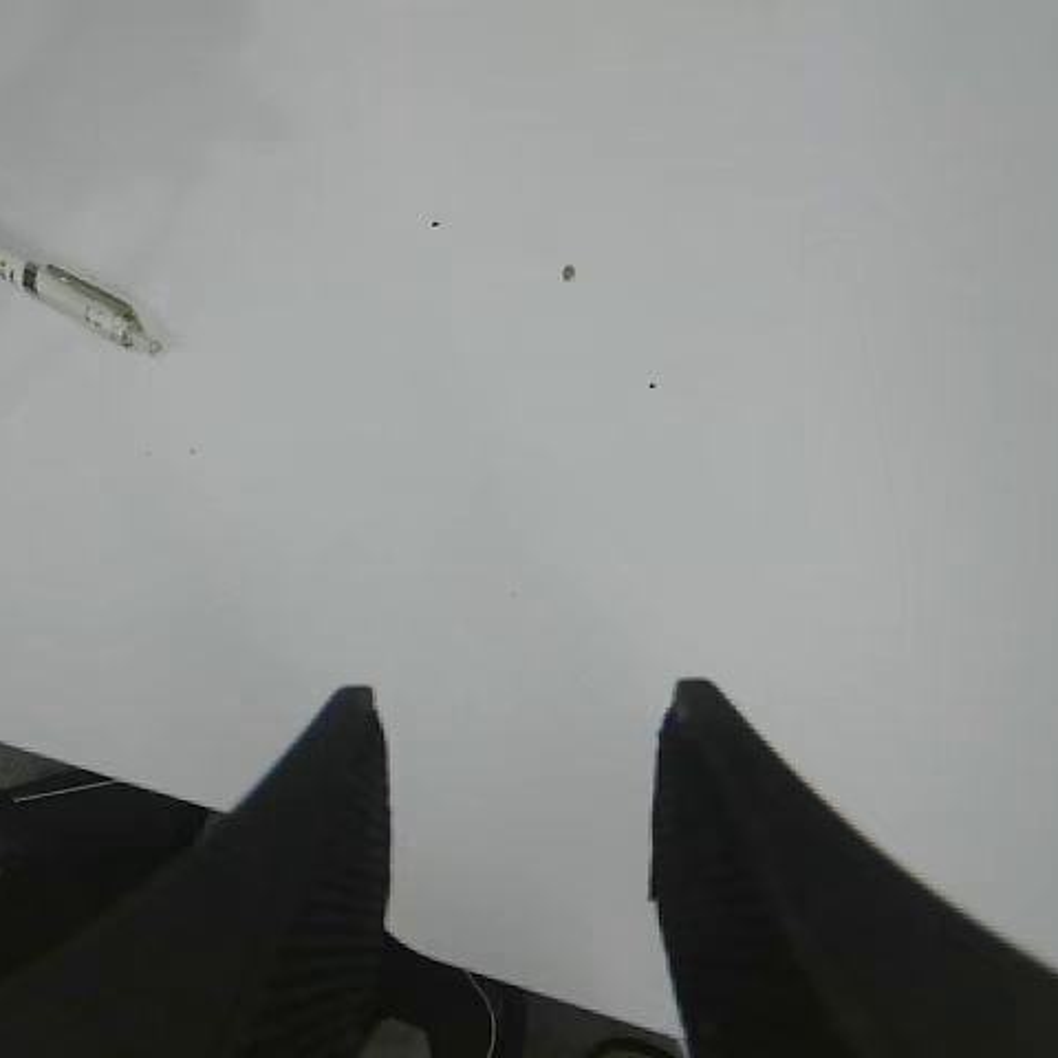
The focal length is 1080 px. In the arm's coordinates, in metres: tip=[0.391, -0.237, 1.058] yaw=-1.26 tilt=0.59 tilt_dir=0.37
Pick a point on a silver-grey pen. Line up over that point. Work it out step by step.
Silver-grey pen: at (98, 309)
Going straight down, the gripper lands at: (533, 678)
Offset right in the picture ≈ -0.170 m
Offset up in the picture ≈ 0.145 m
Picture right, in the arm's axes = (cos(yaw), sin(yaw)) = (cos(-1.26), sin(-1.26)) = (0.306, -0.952)
Picture up, in the arm's axes = (-sin(yaw), cos(yaw)) = (0.952, 0.306)
Move = offset right * picture right + offset up * picture up = -0.170 * (0.306, -0.952) + 0.145 * (0.952, 0.306) = (0.086, 0.206) m
New position = tip + move = (0.391, -0.237) + (0.086, 0.206) = (0.477, -0.031) m
Length of the move = sqrt(0.086^2 + 0.206^2) = 0.223 m
Lined up to begin with (within 0.02 m)? 0.223 >= 0.02, so no
